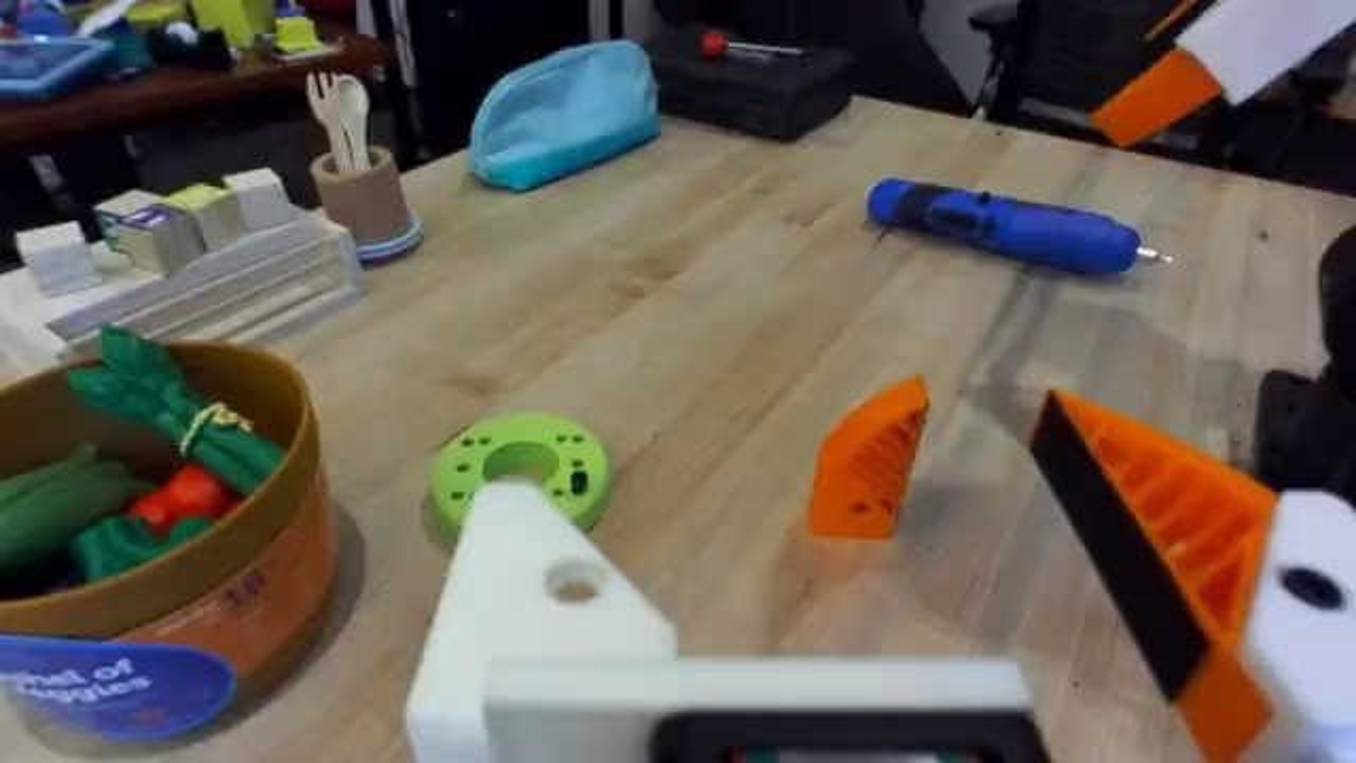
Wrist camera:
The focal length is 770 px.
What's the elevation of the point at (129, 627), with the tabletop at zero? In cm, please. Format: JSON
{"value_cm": 7.6}
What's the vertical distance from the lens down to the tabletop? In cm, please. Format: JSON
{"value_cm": 28.8}
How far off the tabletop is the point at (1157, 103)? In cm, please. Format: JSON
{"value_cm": 19.7}
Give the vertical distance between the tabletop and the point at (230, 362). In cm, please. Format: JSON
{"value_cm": 9.1}
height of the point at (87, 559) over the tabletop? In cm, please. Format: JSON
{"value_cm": 6.8}
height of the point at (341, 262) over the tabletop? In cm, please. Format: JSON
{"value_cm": 2.9}
